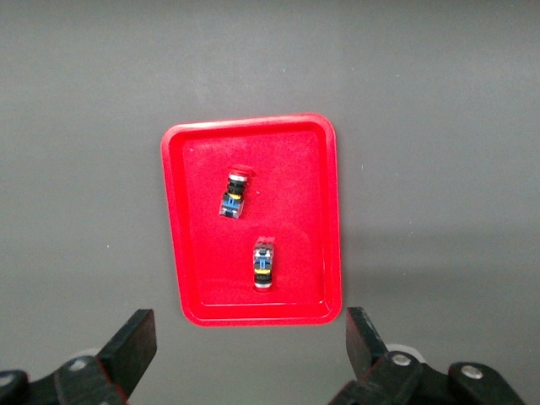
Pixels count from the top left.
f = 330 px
- tip-to-red tray @ (288,151) offset (inches; use signs: + is right and up and forward): [1.3, 4.6, 14.1]
